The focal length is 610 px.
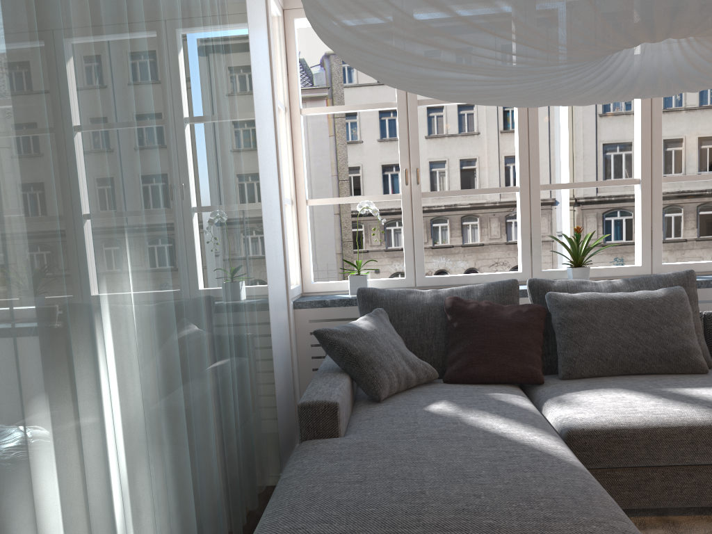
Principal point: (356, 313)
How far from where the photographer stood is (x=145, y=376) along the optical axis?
1430 millimetres

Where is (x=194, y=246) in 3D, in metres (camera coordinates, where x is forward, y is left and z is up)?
(1.82, 0.48, 0.20)

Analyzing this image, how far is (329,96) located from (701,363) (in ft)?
197

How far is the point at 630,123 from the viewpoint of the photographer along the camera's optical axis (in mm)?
48271

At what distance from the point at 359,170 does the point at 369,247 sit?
7.67 meters

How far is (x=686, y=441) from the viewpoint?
2.18 meters

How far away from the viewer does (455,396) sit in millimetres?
2611

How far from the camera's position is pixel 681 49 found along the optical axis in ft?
4.37

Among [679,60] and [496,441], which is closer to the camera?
[679,60]

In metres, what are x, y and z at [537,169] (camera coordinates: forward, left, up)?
(3.57, -1.05, 0.84)

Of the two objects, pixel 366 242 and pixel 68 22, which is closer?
pixel 68 22

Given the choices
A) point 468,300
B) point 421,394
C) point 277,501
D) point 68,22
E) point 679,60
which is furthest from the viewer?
point 468,300

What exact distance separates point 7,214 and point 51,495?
46 cm

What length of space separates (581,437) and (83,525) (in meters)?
1.70

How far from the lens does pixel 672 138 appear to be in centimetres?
4687

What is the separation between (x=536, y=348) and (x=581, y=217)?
51844 mm

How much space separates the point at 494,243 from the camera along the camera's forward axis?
56486 mm

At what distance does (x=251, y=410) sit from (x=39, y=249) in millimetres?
1446

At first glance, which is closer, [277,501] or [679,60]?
[679,60]

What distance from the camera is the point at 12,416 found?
94cm

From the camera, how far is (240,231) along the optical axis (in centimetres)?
236

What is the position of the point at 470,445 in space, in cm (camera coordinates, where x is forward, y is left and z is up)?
(200, -37, -43)

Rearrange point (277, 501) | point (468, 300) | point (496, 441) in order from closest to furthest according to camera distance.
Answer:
point (277, 501)
point (496, 441)
point (468, 300)
